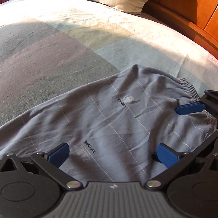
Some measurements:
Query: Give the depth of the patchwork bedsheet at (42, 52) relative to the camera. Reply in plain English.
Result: From the viewpoint of this photo, the patchwork bedsheet at (42, 52) is 24 centimetres away.
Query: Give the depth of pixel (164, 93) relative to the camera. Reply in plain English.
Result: From the viewpoint of this photo, pixel (164, 93) is 24 centimetres away.
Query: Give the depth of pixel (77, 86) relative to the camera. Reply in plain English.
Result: From the viewpoint of this photo, pixel (77, 86) is 21 centimetres away.
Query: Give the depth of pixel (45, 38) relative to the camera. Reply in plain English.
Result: From the viewpoint of this photo, pixel (45, 38) is 28 centimetres away.
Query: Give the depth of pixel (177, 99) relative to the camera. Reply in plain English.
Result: From the viewpoint of this photo, pixel (177, 99) is 23 centimetres away.
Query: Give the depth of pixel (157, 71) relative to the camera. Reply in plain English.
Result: From the viewpoint of this photo, pixel (157, 71) is 25 centimetres away.
